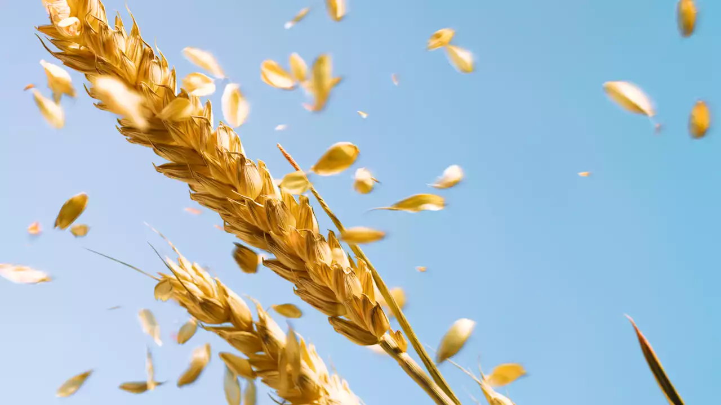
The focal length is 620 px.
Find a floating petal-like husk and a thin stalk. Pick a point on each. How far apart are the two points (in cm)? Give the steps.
Floating petal-like husk: pixel (418, 203), depth ≈ 12.5 cm
Thin stalk: pixel (383, 292), depth ≈ 10.5 cm
Gap in the image plane ≈ 1.7 cm
Depth gap = 12.5 − 10.5 = 2.0 cm
Straight-line distance = √(gap in the image plane² + depth gap²) = √(1.7² + 2.0²) = 2.6 cm
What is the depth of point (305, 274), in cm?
10.9
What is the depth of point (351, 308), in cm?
10.6
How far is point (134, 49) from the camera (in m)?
0.110
